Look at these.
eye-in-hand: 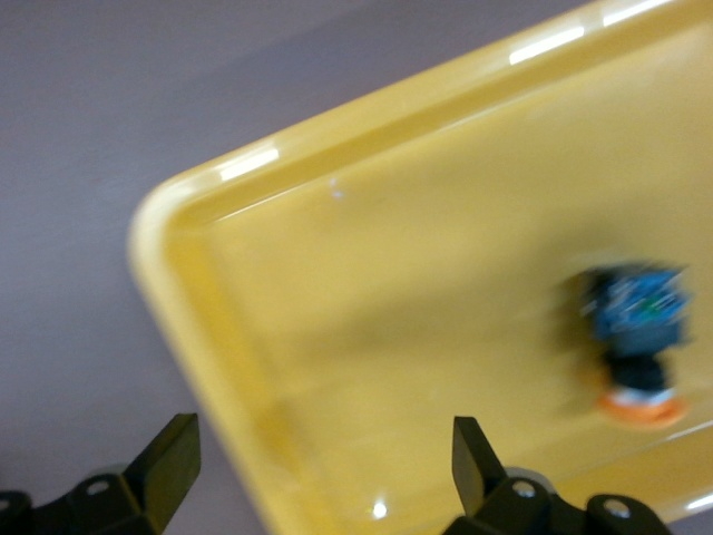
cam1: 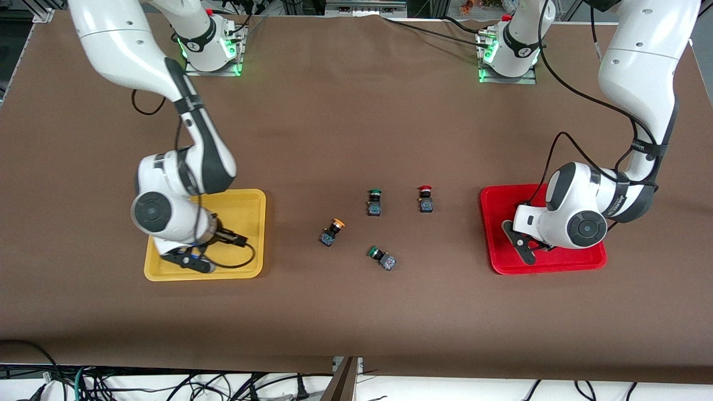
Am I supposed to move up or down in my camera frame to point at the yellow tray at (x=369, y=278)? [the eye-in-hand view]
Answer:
Up.
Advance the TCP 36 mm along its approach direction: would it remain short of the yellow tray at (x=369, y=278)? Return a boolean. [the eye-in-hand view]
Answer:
true
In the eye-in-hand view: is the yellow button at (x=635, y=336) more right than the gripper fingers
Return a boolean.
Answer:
true
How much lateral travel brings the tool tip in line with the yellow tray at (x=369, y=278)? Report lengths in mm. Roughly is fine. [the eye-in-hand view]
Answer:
My estimate is 17 mm right.
